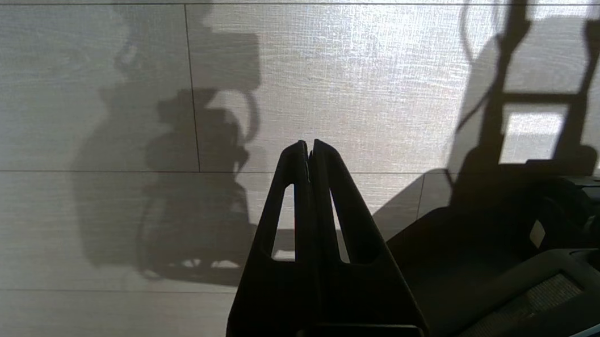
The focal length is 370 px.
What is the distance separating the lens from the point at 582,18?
1.309 ft

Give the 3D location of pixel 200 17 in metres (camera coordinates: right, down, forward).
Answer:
(-0.105, -0.160, 0.382)

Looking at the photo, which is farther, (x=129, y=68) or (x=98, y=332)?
(x=98, y=332)

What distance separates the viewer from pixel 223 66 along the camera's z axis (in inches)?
15.90

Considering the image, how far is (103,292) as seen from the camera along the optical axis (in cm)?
53.3

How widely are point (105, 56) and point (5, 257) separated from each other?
347mm

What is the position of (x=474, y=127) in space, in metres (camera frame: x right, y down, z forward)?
(0.204, -0.048, 0.446)

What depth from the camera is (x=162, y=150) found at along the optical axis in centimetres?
44.2

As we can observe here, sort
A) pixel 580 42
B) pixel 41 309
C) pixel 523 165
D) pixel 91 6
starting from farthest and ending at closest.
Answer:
pixel 41 309 → pixel 523 165 → pixel 580 42 → pixel 91 6

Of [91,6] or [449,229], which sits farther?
[449,229]

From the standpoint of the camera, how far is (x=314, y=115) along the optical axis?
0.432m

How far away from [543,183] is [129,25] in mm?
499

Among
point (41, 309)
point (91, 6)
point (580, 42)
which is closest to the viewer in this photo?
point (91, 6)

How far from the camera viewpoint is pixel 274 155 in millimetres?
449

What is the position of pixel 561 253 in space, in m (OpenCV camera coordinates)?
(0.213, 0.070, 0.314)

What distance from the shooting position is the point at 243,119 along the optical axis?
1.412 feet

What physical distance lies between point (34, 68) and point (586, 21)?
23.56 inches

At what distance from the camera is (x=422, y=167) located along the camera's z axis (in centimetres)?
46.5

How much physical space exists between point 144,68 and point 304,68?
7.02 inches

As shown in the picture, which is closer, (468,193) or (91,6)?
(91,6)

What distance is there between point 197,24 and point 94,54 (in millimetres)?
122

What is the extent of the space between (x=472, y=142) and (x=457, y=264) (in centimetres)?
15.7

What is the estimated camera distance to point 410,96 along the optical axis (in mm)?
427
